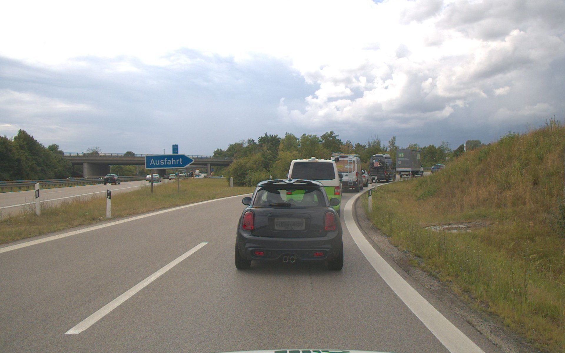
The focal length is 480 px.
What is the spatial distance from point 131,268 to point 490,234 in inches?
328

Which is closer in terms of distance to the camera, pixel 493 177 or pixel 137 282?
pixel 137 282

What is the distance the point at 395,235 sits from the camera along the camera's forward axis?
11395mm

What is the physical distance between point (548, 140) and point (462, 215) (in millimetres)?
5253

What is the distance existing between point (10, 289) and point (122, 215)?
10.1 m

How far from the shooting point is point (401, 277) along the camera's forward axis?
7102 millimetres

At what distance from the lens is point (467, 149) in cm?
3128

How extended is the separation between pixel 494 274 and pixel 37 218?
13666 mm

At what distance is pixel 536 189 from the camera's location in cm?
1446

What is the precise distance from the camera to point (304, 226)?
733cm

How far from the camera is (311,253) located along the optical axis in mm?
7154

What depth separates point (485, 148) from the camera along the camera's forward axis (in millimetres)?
24883

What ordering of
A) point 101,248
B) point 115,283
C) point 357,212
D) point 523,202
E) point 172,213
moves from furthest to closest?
point 357,212
point 172,213
point 523,202
point 101,248
point 115,283

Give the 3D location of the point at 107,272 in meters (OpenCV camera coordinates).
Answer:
(-2.81, 1.48, 7.44)

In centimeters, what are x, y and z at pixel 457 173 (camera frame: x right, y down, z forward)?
(923, 2, 2576)

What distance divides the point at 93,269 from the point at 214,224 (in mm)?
6552

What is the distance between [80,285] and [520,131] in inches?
821

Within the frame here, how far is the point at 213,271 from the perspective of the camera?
757 centimetres

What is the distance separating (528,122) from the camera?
2101 cm

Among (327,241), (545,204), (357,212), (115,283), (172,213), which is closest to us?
(115,283)

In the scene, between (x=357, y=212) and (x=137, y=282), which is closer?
(x=137, y=282)

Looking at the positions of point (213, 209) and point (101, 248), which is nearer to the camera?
point (101, 248)

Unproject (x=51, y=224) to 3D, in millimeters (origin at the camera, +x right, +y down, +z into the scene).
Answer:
(-6465, 1335, 13056)
